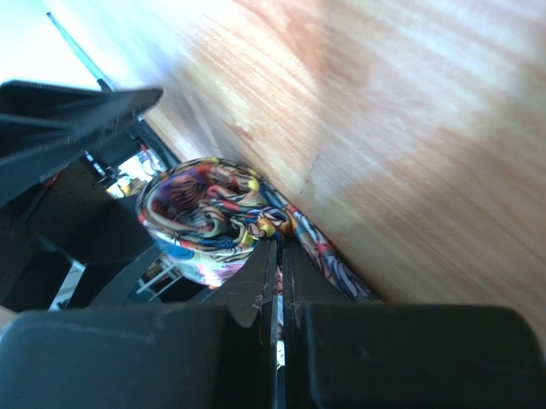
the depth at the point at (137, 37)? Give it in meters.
0.17 m
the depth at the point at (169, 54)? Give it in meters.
0.14 m
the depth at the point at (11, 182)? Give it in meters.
0.15 m
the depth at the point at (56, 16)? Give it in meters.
0.54 m
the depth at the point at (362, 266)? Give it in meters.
0.12 m
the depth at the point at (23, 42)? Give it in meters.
0.70 m
